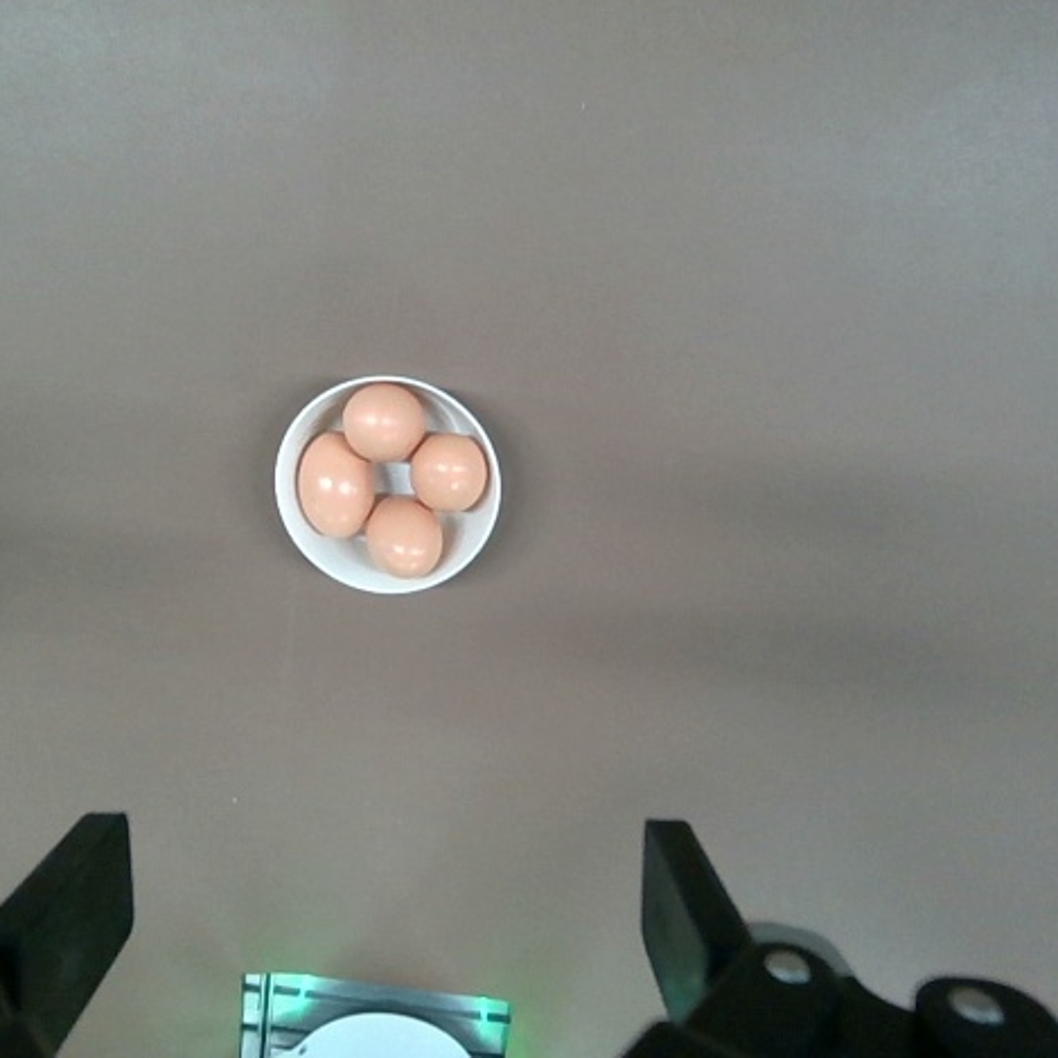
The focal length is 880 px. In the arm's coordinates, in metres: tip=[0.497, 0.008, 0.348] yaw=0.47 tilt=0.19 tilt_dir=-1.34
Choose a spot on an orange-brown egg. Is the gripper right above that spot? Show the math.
Orange-brown egg: at (404, 529)
Going straight down, the gripper lands at: (450, 463)
Offset right in the image ≈ -0.025 m
Offset up in the image ≈ -0.037 m
Image right, in the arm's axes = (cos(yaw), sin(yaw)) = (cos(0.47), sin(0.47)) = (0.892, 0.453)
Image up, in the arm's axes = (-sin(yaw), cos(yaw)) = (-0.453, 0.892)
Move = offset right × image right + offset up × image up = -0.025 × (0.892, 0.453) + (-0.037) × (-0.453, 0.892) = (-0.006, -0.044) m
New position = tip + move = (0.497, 0.008) + (-0.006, -0.044) = (0.491, -0.036) m
Distance to move = √((-0.006)² + (-0.044)²) = 0.044 m
Lined up (within 0.02 m)? 0.044 ≥ 0.02, so no
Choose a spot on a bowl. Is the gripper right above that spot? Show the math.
Bowl: at (344, 560)
Going straight down, the gripper lands at: (450, 463)
Offset right in the image ≈ -0.060 m
Offset up in the image ≈ -0.059 m
Image right, in the arm's axes = (cos(yaw), sin(yaw)) = (cos(0.47), sin(0.47)) = (0.892, 0.453)
Image up, in the arm's axes = (-sin(yaw), cos(yaw)) = (-0.453, 0.892)
Move = offset right × image right + offset up × image up = -0.060 × (0.892, 0.453) + (-0.059) × (-0.453, 0.892) = (-0.027, -0.080) m
New position = tip + move = (0.497, 0.008) + (-0.027, -0.080) = (0.470, -0.072) m
Distance to move = √((-0.027)² + (-0.080)²) = 0.084 m
Lined up (within 0.02 m)? 0.084 ≥ 0.02, so no
